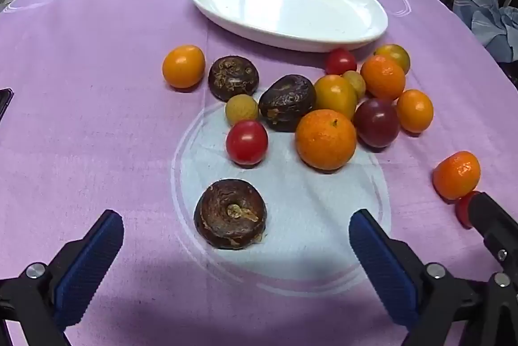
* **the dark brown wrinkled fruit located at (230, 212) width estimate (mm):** 41
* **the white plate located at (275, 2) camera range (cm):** 33.2
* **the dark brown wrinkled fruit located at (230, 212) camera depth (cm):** 15.0
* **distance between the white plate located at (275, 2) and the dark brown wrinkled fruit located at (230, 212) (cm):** 29.2
